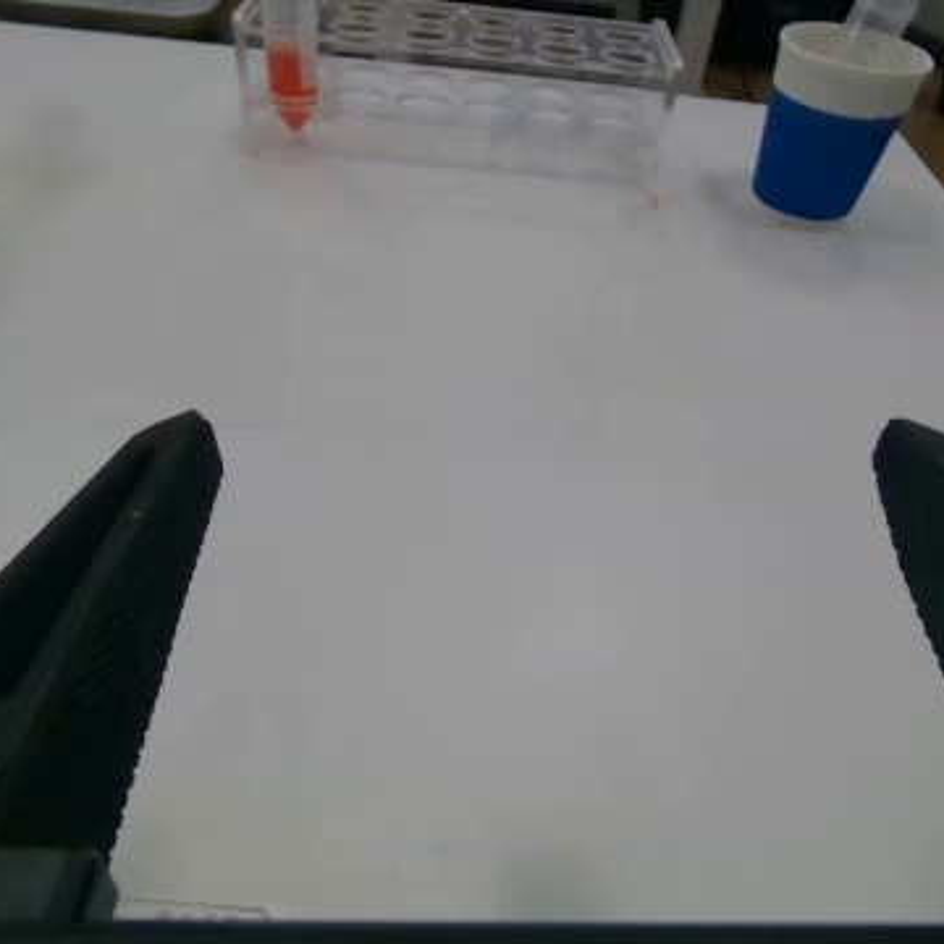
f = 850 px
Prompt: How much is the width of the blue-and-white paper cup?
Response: 0.065 meters

